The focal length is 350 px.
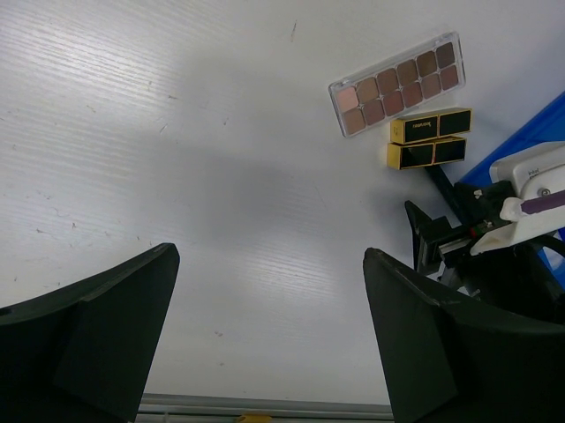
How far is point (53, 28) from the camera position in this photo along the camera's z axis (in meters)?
0.241

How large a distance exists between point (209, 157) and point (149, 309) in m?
0.195

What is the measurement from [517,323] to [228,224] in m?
0.271

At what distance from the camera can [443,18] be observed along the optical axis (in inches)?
12.27

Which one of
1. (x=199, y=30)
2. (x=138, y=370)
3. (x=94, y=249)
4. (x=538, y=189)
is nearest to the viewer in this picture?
(x=138, y=370)

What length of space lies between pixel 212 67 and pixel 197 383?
12.47 inches

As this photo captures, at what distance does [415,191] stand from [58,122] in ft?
1.083

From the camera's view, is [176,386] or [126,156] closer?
[126,156]

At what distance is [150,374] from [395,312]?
1.063ft

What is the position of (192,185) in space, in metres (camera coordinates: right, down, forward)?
(-0.078, -0.025, 0.302)

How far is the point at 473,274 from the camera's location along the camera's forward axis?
258 mm

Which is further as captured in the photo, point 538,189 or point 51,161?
point 51,161

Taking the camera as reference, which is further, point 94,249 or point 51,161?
point 94,249

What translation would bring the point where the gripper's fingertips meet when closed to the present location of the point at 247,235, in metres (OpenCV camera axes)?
(-0.027, 0.003, 0.181)

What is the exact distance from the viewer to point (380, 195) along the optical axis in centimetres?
35.5

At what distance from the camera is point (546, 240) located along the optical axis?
0.249 m

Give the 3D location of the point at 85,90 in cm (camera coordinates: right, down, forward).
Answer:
(-14.8, -9.3, 25.8)

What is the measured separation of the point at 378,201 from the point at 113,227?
25.2 centimetres

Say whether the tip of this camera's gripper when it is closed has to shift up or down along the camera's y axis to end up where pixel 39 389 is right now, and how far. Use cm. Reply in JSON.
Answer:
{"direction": "down", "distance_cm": 1.8}

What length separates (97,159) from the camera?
275mm

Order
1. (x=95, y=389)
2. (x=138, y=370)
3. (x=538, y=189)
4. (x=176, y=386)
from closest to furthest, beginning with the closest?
(x=95, y=389) < (x=138, y=370) < (x=538, y=189) < (x=176, y=386)

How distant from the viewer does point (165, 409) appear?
0.370 metres

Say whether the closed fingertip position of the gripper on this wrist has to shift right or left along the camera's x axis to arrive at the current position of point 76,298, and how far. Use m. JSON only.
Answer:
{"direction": "left", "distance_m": 0.045}

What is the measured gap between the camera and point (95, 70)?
255mm

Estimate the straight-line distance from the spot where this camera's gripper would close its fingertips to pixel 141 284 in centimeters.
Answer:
5.4

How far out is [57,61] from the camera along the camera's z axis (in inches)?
9.74

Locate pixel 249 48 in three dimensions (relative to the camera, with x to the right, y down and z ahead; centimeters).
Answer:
(-2.7, -13.4, 27.8)
